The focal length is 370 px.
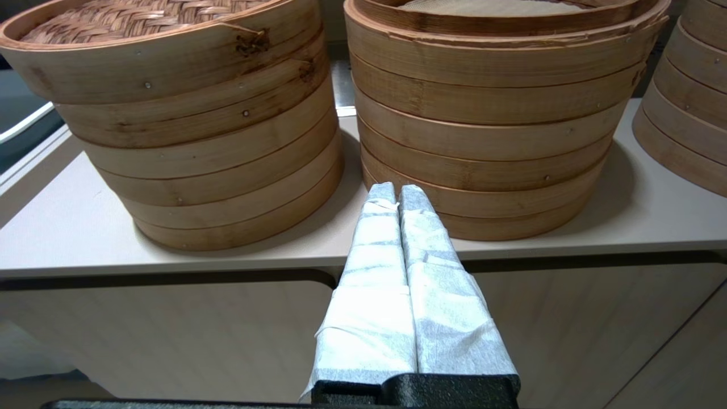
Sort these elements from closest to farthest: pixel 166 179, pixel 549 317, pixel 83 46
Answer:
pixel 83 46
pixel 166 179
pixel 549 317

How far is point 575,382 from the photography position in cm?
51.9

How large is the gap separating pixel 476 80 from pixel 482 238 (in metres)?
0.151

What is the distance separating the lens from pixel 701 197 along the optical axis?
14.52 inches

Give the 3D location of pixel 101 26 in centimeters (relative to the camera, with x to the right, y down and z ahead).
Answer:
(-19.5, -13.5, 27.3)

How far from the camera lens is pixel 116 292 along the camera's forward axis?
383 millimetres

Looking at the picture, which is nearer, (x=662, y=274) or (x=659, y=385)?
(x=662, y=274)

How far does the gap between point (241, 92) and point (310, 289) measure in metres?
0.197

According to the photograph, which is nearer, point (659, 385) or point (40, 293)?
point (40, 293)

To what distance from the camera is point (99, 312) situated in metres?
0.407

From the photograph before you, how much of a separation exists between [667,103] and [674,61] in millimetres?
42

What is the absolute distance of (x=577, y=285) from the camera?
37.3cm

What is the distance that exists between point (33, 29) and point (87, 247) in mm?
203

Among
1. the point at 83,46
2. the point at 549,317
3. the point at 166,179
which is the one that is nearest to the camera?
the point at 83,46

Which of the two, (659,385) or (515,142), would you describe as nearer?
(515,142)

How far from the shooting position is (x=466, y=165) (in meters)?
0.299

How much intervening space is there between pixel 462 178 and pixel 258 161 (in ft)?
0.566

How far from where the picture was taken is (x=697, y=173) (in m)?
0.379

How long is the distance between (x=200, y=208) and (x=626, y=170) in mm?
441

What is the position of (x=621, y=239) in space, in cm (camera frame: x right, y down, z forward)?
(23.8, 2.9, 34.1)

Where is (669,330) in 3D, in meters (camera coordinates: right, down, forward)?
(0.357, 0.143, 0.428)

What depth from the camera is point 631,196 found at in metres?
0.376

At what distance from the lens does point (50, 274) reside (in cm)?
37.0
